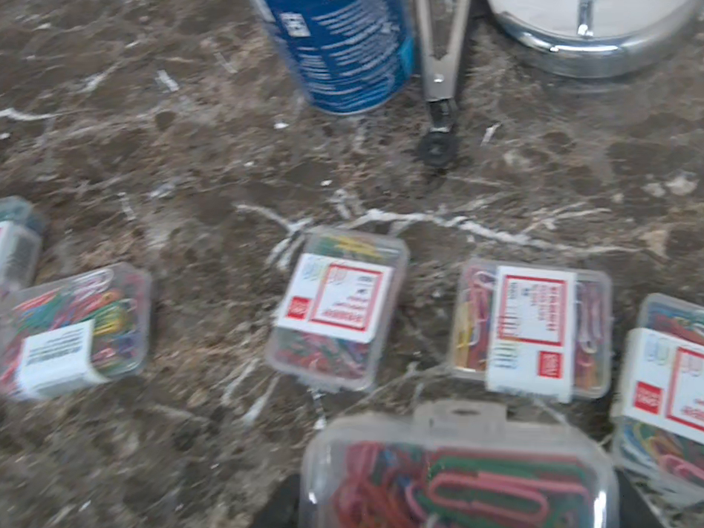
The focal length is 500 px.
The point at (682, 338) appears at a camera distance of 18.9 cm.
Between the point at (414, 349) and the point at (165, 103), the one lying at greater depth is the point at (165, 103).
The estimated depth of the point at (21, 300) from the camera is 30.7 cm.
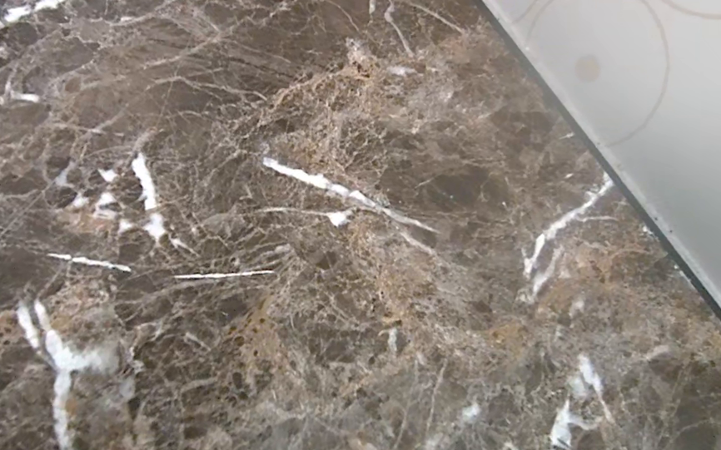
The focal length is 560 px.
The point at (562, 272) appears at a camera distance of 28.1 cm.
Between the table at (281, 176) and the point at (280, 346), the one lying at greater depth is the table at (281, 176).
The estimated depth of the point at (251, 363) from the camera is 20.7 cm.
